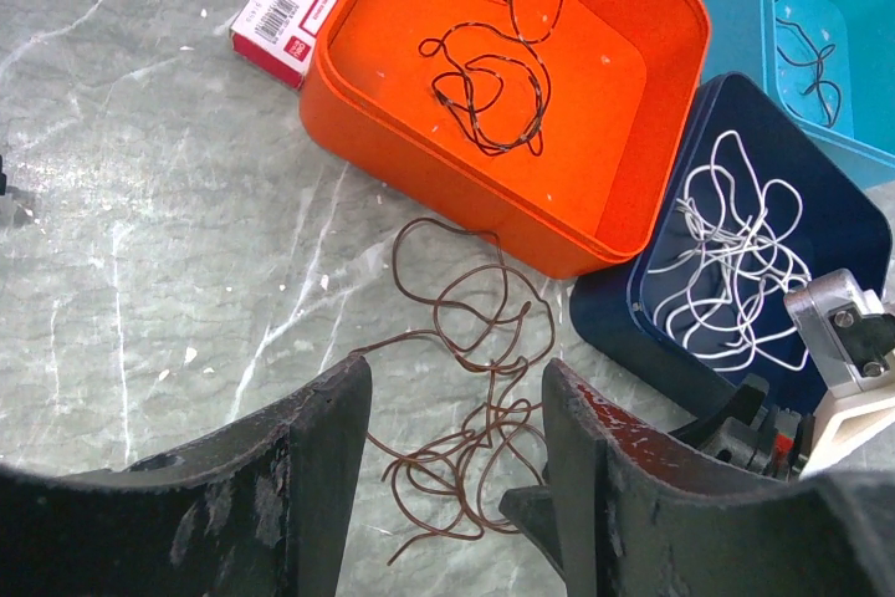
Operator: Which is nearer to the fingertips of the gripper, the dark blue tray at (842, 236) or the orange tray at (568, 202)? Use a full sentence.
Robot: The hand is nearer to either the dark blue tray at (842, 236) or the orange tray at (568, 202), and that one is the orange tray.
